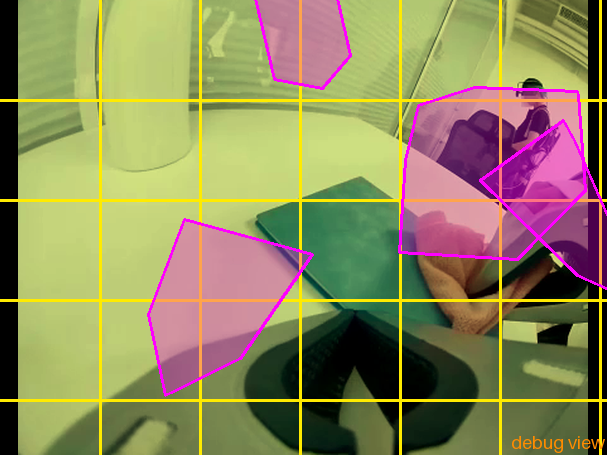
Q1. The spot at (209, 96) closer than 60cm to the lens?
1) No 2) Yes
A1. 2

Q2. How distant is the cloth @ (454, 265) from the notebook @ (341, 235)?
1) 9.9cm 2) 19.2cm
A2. 1

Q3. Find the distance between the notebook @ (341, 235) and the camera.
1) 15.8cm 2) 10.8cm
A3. 1

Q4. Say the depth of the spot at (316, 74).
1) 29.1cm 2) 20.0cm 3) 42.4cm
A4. 3

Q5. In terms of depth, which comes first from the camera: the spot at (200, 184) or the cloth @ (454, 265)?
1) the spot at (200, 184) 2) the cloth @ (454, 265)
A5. 2

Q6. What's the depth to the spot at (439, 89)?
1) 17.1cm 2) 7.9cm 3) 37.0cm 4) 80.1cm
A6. 4

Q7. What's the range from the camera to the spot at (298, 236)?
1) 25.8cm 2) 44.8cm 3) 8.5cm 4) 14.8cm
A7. 4

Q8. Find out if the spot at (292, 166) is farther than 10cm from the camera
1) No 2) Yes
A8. 2

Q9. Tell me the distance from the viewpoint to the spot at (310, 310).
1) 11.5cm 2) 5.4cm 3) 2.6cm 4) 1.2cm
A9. 1

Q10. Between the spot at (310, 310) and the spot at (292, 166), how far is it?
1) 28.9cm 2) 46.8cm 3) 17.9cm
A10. 3

